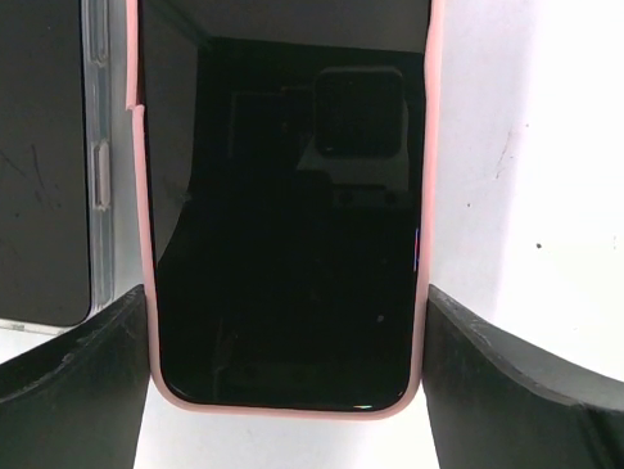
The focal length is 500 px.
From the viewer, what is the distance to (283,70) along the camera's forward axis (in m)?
0.116

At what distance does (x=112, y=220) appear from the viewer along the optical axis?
14.7cm

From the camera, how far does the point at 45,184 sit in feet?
0.451

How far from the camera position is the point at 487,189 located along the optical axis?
14.0 centimetres

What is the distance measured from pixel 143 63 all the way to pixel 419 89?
2.56 inches

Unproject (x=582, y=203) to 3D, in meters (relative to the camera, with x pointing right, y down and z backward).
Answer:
(0.075, -0.009, -0.140)

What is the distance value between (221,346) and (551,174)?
10.0cm

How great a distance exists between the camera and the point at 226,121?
120mm

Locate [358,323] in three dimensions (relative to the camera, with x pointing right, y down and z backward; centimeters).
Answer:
(1.2, 2.2, -12.9)

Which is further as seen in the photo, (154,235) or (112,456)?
(154,235)

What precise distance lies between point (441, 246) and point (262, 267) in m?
0.054

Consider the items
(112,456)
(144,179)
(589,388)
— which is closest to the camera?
(589,388)

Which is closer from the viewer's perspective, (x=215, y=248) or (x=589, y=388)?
(x=589, y=388)

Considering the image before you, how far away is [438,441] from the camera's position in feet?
0.405

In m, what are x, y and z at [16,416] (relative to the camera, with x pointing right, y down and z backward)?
(-0.041, 0.025, -0.068)

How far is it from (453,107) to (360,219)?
0.041m

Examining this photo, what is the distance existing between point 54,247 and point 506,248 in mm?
131

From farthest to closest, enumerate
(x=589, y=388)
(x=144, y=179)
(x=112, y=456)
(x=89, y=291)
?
(x=89, y=291) > (x=144, y=179) > (x=112, y=456) > (x=589, y=388)

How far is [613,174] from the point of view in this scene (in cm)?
13.7

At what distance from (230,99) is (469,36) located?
0.063 metres

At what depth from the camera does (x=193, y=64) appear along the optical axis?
0.116m

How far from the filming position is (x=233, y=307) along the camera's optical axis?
13.0 cm

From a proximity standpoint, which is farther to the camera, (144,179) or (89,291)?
(89,291)
